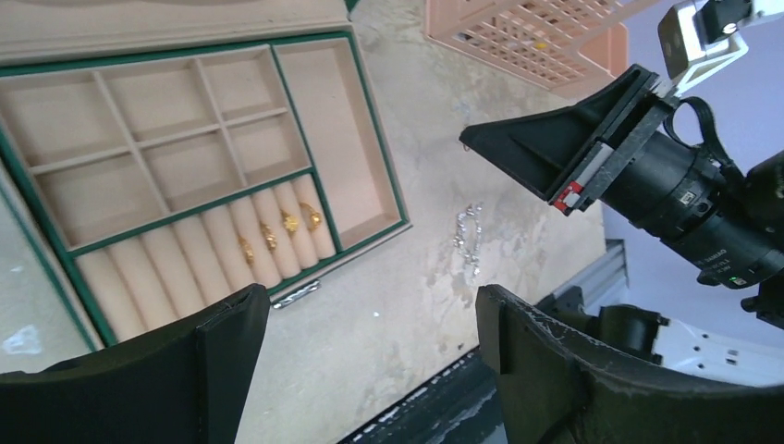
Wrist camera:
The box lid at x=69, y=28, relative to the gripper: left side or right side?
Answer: left
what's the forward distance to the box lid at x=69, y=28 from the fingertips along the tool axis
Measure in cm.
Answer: 11.8
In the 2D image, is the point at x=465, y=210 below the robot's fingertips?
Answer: no
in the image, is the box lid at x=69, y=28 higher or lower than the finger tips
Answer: higher
